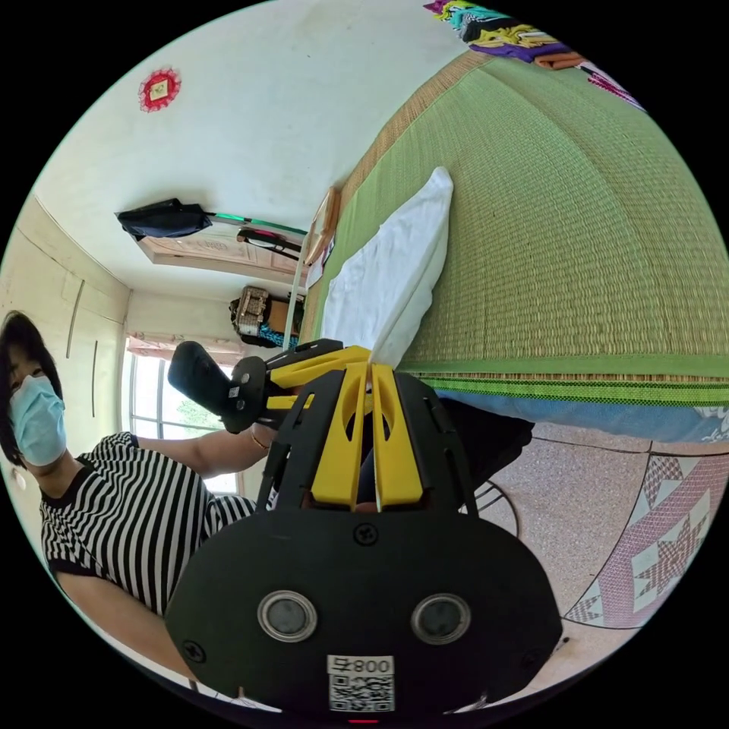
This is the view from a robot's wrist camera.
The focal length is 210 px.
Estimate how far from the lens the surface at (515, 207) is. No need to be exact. 156 millimetres
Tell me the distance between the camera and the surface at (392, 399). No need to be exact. 94 millimetres
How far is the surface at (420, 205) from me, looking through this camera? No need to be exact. 297 millimetres
